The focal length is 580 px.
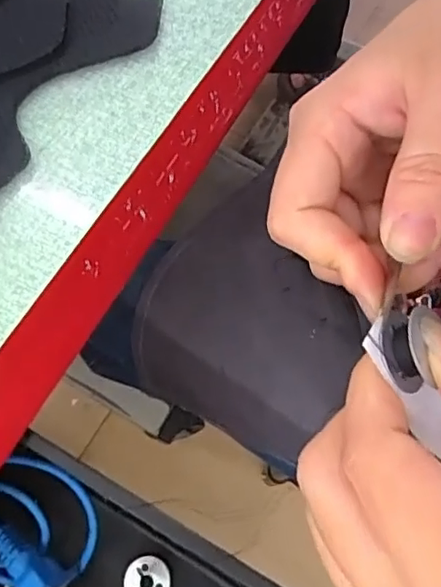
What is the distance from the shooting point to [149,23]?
11.61 inches

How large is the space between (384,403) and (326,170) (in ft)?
0.235

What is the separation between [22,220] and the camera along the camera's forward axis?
263 millimetres

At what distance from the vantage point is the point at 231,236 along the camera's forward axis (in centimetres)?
51.5

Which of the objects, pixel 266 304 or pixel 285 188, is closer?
pixel 285 188

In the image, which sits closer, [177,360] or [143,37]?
[143,37]

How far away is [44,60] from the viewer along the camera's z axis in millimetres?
282

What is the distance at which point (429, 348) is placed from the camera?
15.2cm

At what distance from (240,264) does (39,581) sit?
0.279 meters

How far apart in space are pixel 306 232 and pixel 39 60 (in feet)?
0.619

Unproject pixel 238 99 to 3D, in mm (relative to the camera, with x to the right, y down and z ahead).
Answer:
(10, -111, 318)

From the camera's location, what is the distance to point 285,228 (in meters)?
0.176

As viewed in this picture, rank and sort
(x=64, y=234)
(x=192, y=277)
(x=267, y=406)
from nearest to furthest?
(x=64, y=234) < (x=267, y=406) < (x=192, y=277)

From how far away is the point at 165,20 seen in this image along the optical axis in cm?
30.6

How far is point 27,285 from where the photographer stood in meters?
0.251

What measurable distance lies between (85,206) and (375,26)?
1.302m

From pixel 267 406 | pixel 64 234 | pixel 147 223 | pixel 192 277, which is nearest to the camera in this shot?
pixel 64 234

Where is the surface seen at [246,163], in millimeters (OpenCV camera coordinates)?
(25, -130, 563)

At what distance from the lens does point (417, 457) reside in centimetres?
13.4

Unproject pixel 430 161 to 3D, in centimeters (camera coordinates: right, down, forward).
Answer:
(6.0, -3.8, 16.2)

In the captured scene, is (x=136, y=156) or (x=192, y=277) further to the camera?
(x=192, y=277)

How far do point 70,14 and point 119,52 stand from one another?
3.7cm

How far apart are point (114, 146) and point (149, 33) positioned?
7.1 centimetres
